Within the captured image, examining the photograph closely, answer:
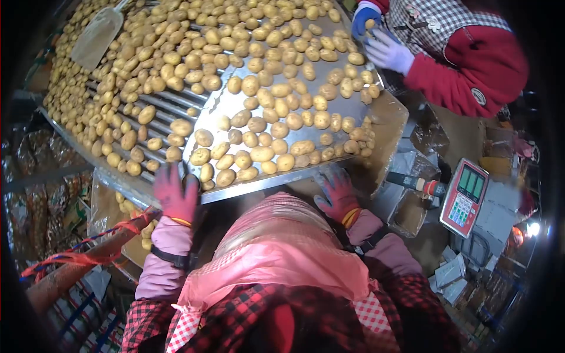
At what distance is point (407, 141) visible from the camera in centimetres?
100.5

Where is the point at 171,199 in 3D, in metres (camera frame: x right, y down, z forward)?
(-0.240, 0.046, 0.357)

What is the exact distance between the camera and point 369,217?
0.384m

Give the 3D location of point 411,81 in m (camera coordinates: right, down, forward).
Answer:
(0.343, -0.252, 0.321)

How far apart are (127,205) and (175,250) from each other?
0.499m

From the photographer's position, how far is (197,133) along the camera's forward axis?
40.5 cm

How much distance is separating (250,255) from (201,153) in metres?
0.302

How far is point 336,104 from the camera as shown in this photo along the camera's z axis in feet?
1.654

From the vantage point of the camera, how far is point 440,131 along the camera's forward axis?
106.8 cm

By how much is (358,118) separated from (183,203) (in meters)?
0.561

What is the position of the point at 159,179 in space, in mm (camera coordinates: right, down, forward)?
(-289, 1, 377)

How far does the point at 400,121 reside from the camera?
595 mm

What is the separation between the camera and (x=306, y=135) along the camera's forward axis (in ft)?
1.609

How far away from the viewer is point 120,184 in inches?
15.04

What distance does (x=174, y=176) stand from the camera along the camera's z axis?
1.241 feet

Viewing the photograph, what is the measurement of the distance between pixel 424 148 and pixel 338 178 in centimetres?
127.2
